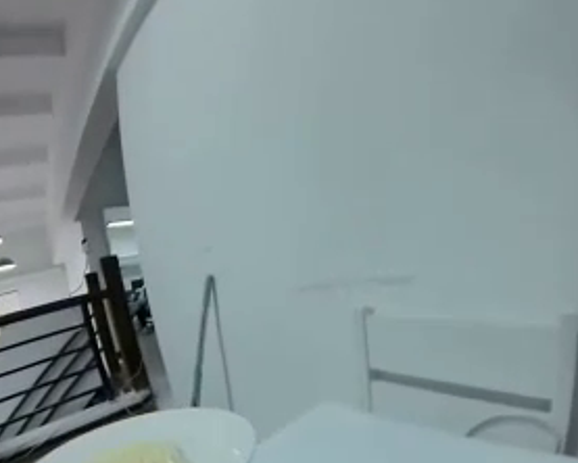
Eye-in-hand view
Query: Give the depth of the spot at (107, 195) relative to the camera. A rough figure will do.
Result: 333 centimetres from the camera.
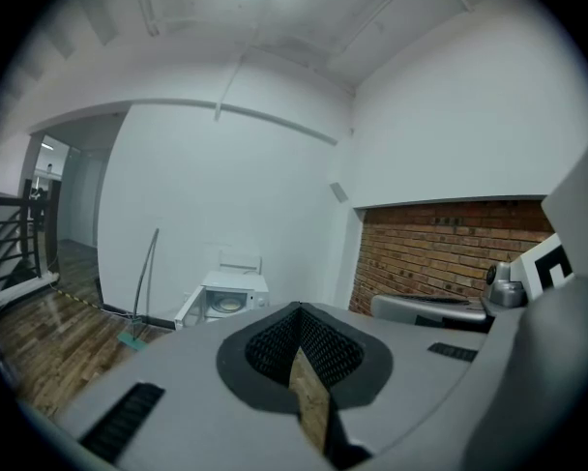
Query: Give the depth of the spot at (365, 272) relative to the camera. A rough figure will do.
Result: 131 centimetres from the camera.
